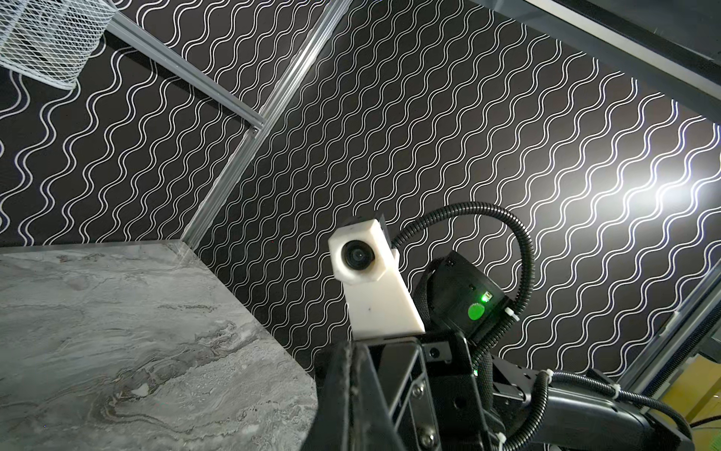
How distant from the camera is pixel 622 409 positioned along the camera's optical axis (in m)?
0.268

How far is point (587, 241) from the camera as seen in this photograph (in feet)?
1.697

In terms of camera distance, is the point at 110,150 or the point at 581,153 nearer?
the point at 110,150

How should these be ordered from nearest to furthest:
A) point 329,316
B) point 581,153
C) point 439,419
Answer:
point 439,419 → point 581,153 → point 329,316

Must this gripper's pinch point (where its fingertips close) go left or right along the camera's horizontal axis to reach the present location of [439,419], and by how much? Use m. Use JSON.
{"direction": "right", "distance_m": 0.051}

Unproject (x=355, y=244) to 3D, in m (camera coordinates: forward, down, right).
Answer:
(0.156, 0.019, 0.000)

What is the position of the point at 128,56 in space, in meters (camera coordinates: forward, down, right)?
(0.428, -0.246, -0.385)

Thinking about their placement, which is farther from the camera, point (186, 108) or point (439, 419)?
point (186, 108)

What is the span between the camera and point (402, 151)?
2.072 ft

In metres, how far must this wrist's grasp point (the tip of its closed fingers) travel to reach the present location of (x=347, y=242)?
0.070

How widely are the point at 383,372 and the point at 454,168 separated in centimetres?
54.1

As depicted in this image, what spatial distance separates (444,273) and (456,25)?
0.629 meters

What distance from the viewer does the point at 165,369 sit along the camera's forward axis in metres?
0.420

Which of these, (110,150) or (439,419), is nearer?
(439,419)

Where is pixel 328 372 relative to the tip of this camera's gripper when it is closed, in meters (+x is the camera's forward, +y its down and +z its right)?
(-0.018, -0.005, -0.007)

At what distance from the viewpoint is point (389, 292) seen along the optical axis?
0.512 feet

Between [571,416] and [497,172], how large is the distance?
42.9cm

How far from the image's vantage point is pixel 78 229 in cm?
51.6

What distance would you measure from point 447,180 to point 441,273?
16.38 inches

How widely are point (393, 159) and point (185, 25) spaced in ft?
1.595

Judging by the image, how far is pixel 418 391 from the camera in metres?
0.129

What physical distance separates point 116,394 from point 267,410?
9.30 inches

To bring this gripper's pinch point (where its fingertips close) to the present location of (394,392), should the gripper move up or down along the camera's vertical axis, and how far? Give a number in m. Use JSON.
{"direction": "down", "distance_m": 0.028}

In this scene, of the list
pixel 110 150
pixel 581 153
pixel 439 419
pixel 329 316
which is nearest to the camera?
pixel 439 419

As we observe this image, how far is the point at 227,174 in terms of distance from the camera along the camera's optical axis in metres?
0.751

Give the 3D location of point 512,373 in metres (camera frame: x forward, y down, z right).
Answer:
(0.261, 0.157, 0.164)

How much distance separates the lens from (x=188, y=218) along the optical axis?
2.430 ft
